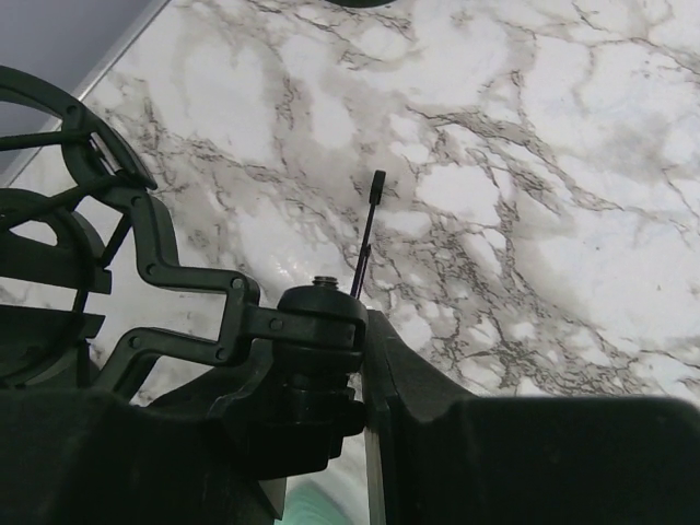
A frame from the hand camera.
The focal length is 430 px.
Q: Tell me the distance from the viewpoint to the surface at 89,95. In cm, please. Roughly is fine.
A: In camera coordinates, the surface at 89,95 has a depth of 32 cm.
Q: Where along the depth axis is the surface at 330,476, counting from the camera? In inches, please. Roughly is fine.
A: Along the camera's viewing axis, the surface at 330,476 is 10 in out.
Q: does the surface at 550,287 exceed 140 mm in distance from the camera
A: yes
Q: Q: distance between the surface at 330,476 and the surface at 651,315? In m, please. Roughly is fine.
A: Between the surface at 330,476 and the surface at 651,315, the distance is 0.22 m.
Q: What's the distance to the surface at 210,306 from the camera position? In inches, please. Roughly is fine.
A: The distance between the lens and the surface at 210,306 is 11 in.
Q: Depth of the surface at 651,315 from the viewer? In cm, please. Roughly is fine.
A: The estimated depth of the surface at 651,315 from the camera is 27 cm.
